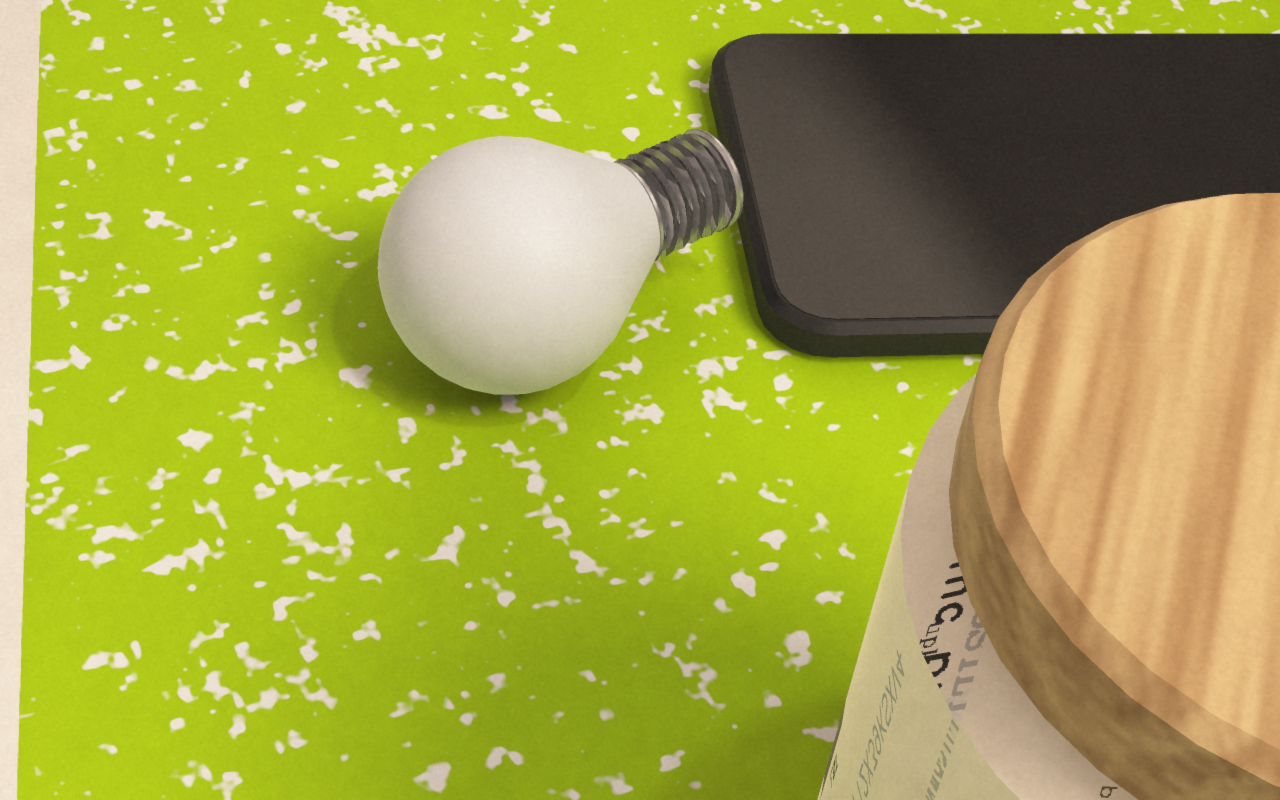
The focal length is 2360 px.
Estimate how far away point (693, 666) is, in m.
0.332
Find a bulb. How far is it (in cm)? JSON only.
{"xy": [540, 251], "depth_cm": 33.6}
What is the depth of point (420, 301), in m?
0.340
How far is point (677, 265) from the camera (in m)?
0.387
